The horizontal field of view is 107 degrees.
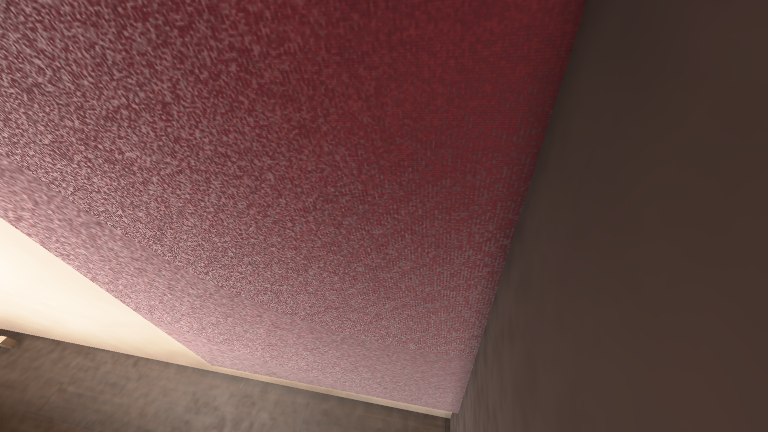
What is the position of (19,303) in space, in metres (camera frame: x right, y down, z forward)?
(-1.627, 0.391, 1.284)

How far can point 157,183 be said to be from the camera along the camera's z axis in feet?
1.255

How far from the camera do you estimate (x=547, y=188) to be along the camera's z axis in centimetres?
22.7

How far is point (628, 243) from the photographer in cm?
12.4

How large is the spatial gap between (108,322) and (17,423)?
88.3cm

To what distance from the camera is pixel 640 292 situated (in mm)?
114

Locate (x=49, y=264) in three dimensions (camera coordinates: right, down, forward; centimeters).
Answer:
(-101.9, 14.8, 87.6)

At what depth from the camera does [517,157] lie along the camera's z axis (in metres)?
0.259

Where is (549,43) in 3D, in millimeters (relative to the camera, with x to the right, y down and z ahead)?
(113, -117, 196)

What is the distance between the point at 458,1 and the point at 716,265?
194 mm

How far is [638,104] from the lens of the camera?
0.123 m

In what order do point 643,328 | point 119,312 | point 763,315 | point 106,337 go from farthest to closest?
point 106,337 > point 119,312 > point 643,328 > point 763,315

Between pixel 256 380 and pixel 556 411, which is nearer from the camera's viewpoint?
pixel 556 411

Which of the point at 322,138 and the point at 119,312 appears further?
the point at 119,312

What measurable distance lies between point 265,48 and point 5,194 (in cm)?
59.7

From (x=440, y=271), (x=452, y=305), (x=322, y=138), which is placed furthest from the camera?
(x=452, y=305)

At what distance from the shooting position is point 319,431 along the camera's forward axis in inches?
50.11

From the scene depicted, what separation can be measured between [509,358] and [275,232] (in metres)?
0.333

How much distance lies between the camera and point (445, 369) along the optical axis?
654 millimetres

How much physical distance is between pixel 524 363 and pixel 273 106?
329 mm

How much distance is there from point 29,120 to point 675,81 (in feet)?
1.923

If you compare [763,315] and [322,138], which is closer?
[763,315]

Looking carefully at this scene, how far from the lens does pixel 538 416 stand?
21.6 centimetres
